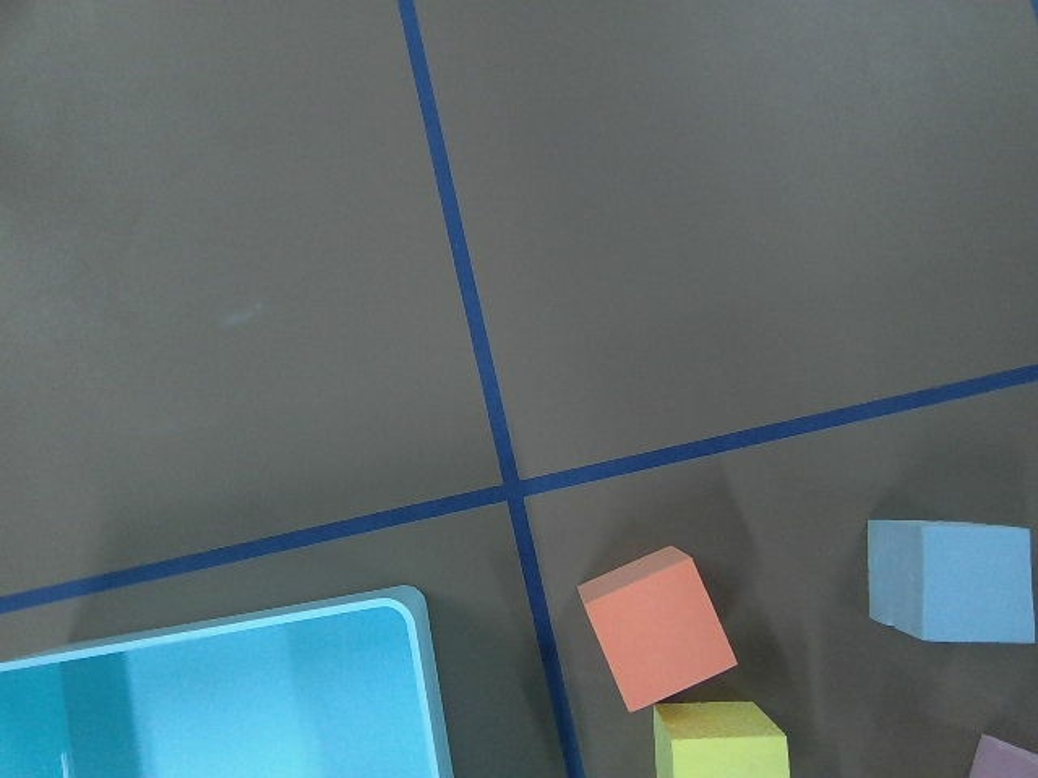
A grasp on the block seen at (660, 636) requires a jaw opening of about six centimetres.
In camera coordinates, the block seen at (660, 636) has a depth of thirty-nine centimetres.
